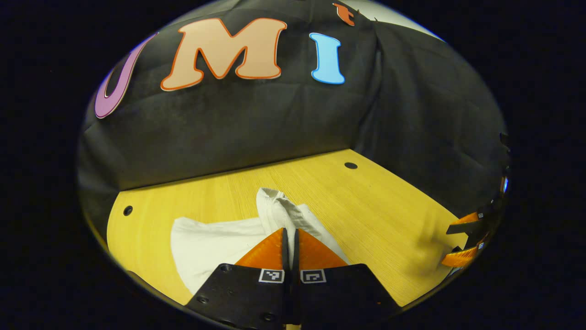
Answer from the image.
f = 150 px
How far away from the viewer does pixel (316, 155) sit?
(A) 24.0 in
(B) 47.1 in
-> A
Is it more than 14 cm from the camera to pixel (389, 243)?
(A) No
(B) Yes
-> B
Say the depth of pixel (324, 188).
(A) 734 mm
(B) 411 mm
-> B
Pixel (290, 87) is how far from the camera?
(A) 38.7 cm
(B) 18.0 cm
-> A
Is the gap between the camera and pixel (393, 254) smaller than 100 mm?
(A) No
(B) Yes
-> A
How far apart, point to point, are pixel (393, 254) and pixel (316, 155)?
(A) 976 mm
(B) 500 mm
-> B
